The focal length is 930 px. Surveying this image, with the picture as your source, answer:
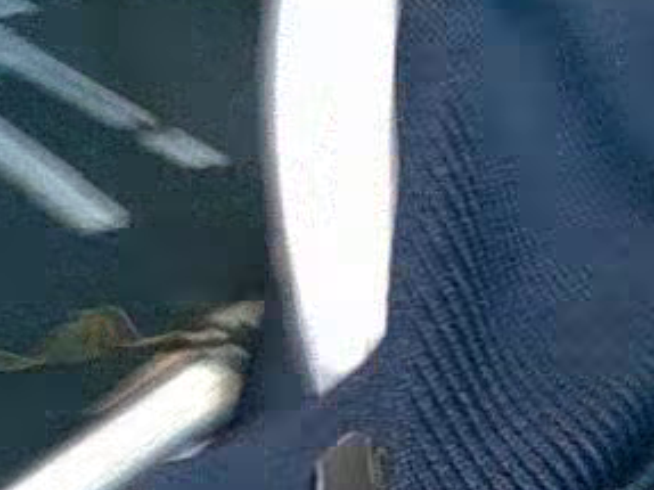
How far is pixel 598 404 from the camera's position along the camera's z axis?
0.257 feet

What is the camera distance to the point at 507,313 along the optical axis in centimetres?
9.0

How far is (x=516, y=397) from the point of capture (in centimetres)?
8.0

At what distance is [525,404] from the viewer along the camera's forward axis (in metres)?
0.079

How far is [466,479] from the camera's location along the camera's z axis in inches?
2.93

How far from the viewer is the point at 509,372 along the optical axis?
83 mm

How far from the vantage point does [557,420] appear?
0.077 metres

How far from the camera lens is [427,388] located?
3.22 inches
